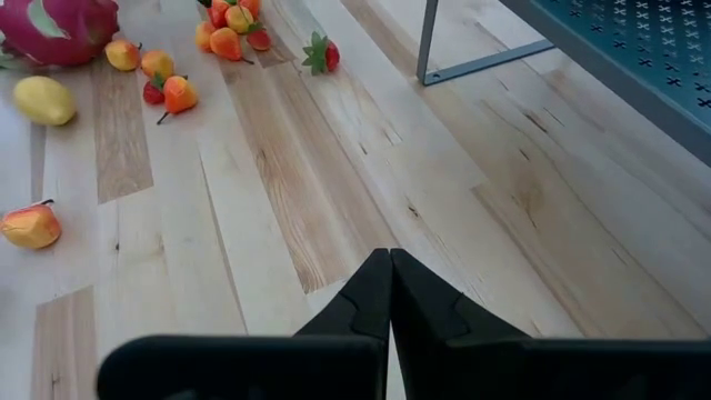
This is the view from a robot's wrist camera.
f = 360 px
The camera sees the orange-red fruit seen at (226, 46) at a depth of 39.5 cm.
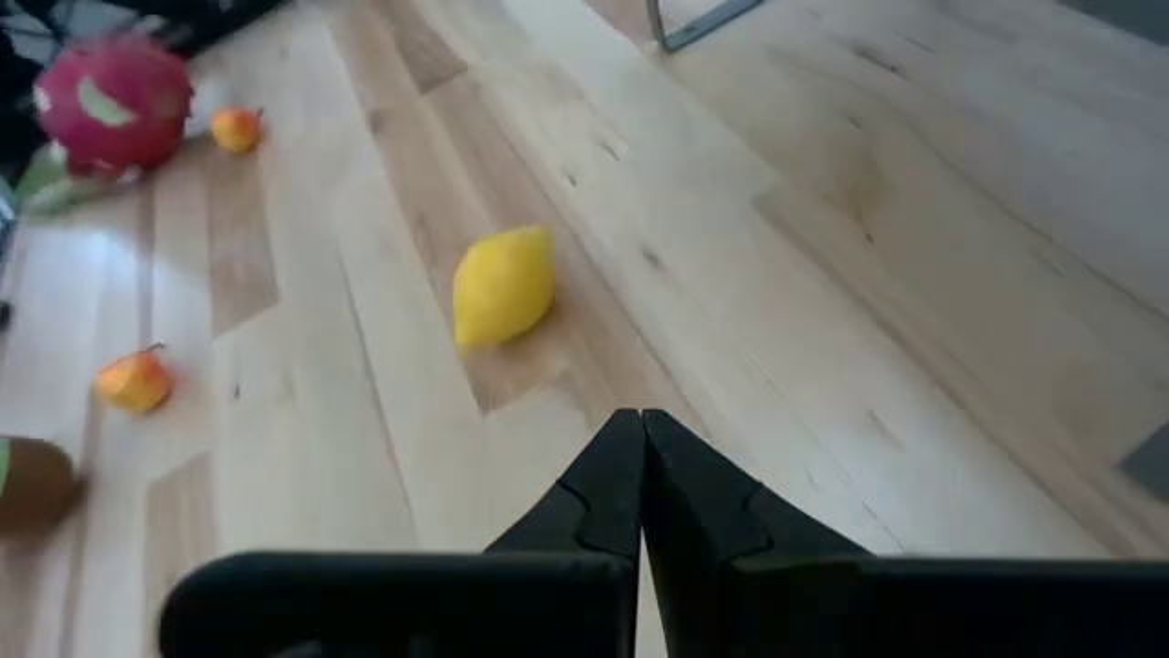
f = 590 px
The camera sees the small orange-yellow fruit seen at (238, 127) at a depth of 44.0 cm.
